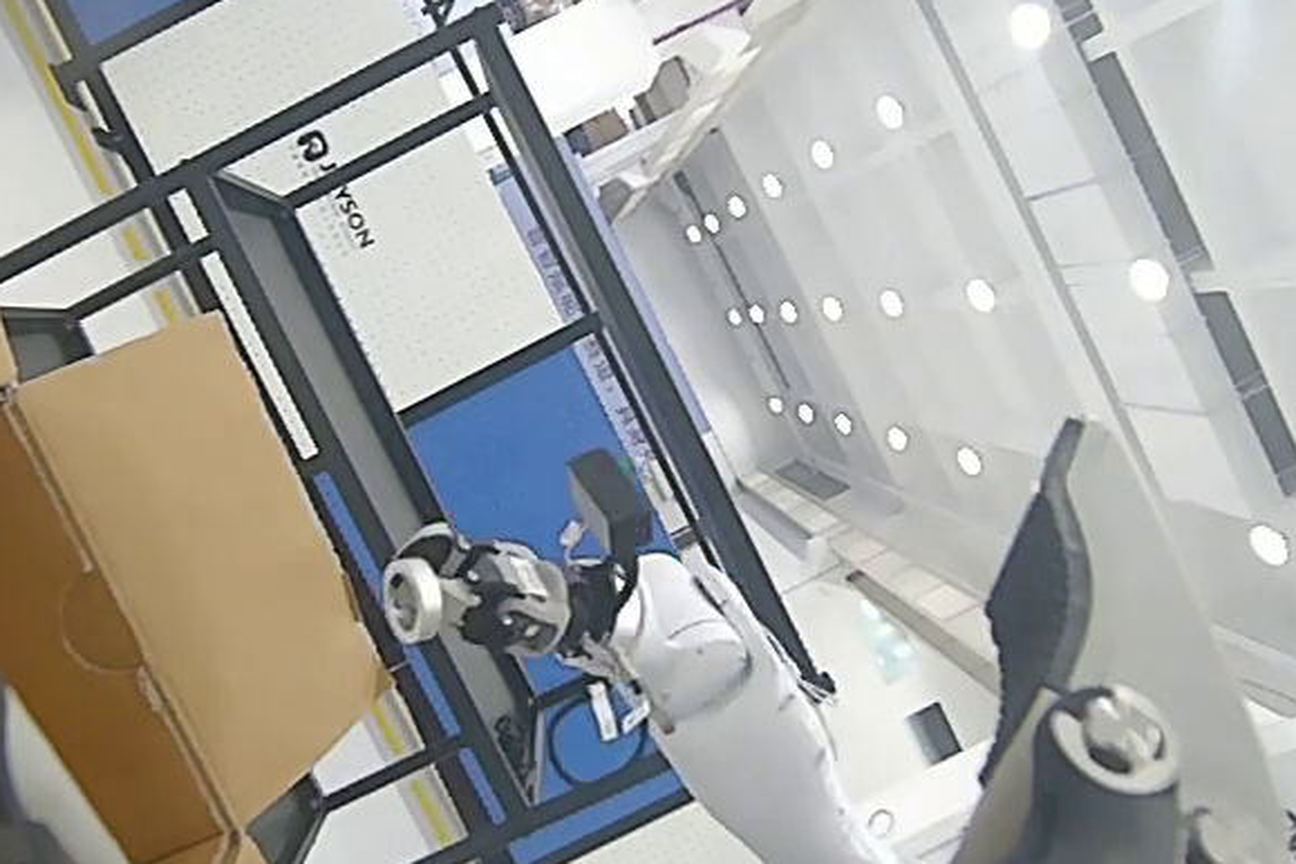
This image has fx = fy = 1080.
(1) If this photo were placed immediately to the right of another photo, would the lid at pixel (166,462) be closer to the join than to this photo's outer edge?
Solution: yes
(2) Nudging the lid so it sits further from the image's vertical centre line means moving it which way, left or right?
Solution: left
